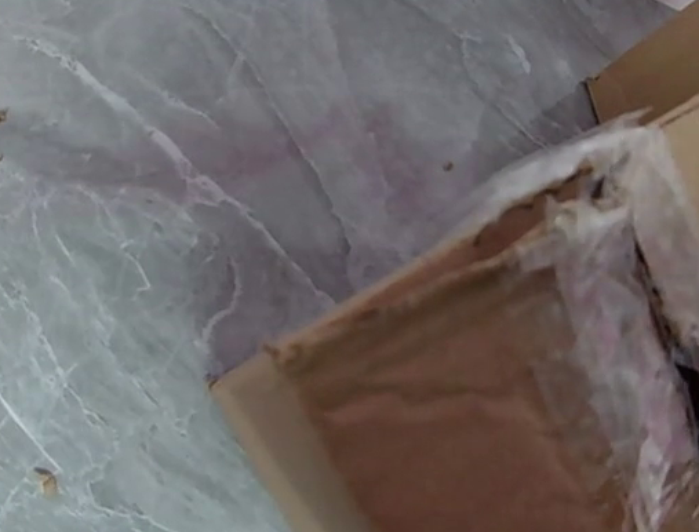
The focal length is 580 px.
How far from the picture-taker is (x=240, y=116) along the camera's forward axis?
0.256 m

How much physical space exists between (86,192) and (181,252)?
52 millimetres

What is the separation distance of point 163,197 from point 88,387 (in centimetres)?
8.6

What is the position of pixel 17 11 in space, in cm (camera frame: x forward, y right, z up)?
(23.6, -17.2, 13.3)

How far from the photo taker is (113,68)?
0.244 meters

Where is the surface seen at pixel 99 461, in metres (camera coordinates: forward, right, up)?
(0.209, -0.103, -0.077)

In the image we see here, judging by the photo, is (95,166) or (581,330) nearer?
(581,330)

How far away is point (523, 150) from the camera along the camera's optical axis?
29.4 cm

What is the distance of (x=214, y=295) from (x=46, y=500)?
11.5 centimetres

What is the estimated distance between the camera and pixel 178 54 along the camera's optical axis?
25.4cm

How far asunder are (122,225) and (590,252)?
196 millimetres

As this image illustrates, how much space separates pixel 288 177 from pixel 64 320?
11.6 cm

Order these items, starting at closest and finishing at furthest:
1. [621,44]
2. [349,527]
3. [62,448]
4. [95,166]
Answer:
[349,527] → [62,448] → [95,166] → [621,44]

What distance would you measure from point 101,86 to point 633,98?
0.275m

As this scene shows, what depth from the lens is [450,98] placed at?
28.9 cm

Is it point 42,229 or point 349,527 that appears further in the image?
point 42,229

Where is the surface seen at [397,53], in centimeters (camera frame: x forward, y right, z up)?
(28.6, 2.4, 11.1)

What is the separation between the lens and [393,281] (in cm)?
8.5

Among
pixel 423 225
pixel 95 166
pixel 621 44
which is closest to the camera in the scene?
pixel 95 166

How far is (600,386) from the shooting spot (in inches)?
3.54

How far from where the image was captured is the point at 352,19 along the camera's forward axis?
283 millimetres

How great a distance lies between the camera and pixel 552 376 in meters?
0.088

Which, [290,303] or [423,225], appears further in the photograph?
[423,225]
